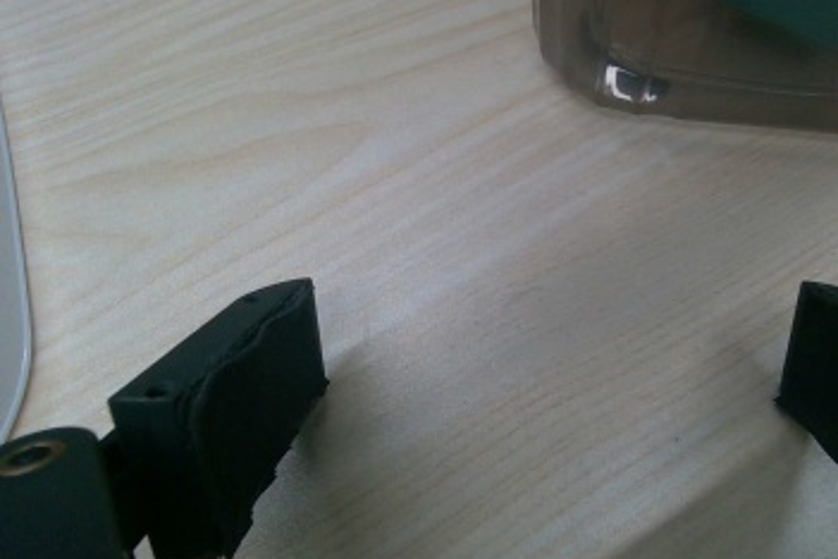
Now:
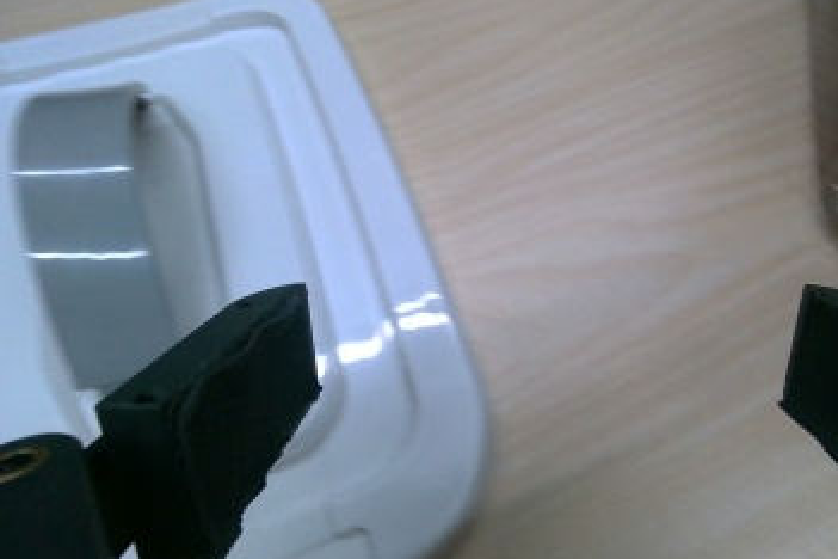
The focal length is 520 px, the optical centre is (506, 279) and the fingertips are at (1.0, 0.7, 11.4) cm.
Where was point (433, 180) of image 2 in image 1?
[36, 73]
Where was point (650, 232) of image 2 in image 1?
[320, 103]
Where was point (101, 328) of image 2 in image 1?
out of view
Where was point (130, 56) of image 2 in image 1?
out of view
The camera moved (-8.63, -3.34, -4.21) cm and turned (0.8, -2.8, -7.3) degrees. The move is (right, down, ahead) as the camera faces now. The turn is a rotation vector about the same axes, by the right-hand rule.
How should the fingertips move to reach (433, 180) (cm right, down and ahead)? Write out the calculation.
In image 1: (36, 73)
Lens distortion: small
With the camera's turn undone = (36, 73) rotated by (-0.8, 2.8, 7.3) degrees = (110, 36)
Shift in x = 110 - 433 = -323 px
Pixels from centre = 110 - 506 = -396 px
Depth = (focal length · move right - pixels from centre · move ahead) / shift = (520 · (-8.63) - (-396) · (-4.21)) / (-323) = (-4487.6 - 1667.16) / (-323) = -6154.76 / (-323) = 19.1 cm
Right of the camera = (x - centre x) · depth / focal length = (433 - 506) · 19.1 / 520 = -2.7 cm
Down from the camera = (y - centre y) · depth / focal length = (180 - 279) · 19.1 / 520 = -3.6 cm
From the fingertips = (right, down, depth) - fingertips = (-2.7, -3.6, 19.1) - (1.0, 0.7, 11.4) = (-3.7, -4.3, 7.7) cm
Between the fingers? no
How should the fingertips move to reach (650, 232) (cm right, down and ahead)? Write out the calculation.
In image 1: (320, 103)
Lens distortion: small
With the camera's turn undone = (320, 103) rotated by (-0.8, 2.8, 7.3) degrees = (372, 93)
Shift in x = 372 - 650 = -278 px
Pixels from centre = 372 - 506 = -134 px
Depth = (focal length · move right - pixels from centre · move ahead) / shift = (520 · (-8.63) - (-134) · (-4.21)) / (-278) = (-4487.6 - 564.14) / (-278) = -5051.74 / (-278) = 18.2 cm
Right of the camera = (x - centre x) · depth / focal length = (650 - 506) · 18.2 / 520 = 5.0 cm
Down from the camera = (y - centre y) · depth / focal length = (232 - 279) · 18.2 / 520 = -1.6 cm
From the fingertips = (right, down, depth) - fingertips = (5.0, -1.6, 18.2) - (1.0, 0.7, 11.4) = (4.0, -2.3, 6.8) cm
Between the fingers? no
